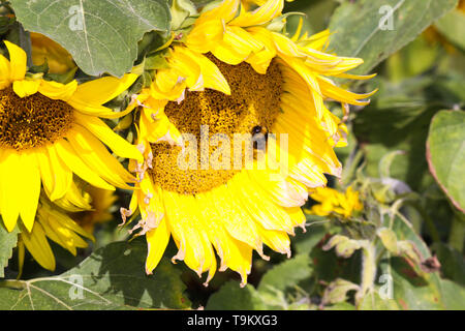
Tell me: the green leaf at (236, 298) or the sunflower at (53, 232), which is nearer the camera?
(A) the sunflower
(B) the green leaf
(A)
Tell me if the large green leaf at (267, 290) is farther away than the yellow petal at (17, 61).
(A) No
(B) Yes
(B)
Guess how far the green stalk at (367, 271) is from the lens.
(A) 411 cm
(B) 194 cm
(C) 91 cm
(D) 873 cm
(C)
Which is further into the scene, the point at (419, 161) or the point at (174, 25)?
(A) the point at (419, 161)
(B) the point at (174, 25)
(A)
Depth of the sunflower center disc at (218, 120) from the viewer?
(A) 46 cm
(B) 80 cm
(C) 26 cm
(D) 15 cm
(B)
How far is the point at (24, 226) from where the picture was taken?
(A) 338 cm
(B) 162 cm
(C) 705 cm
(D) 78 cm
(D)
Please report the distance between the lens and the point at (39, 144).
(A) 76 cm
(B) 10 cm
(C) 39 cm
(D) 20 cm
(A)
